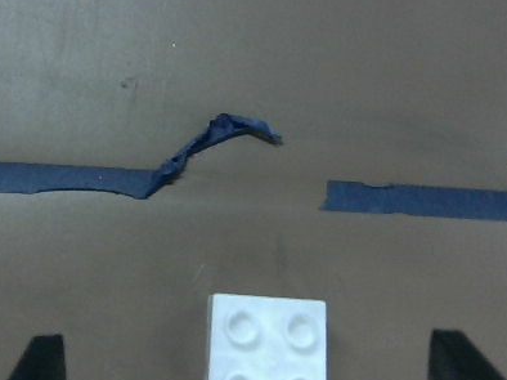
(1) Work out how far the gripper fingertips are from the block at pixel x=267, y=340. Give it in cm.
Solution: Approximately 0.8 centimetres
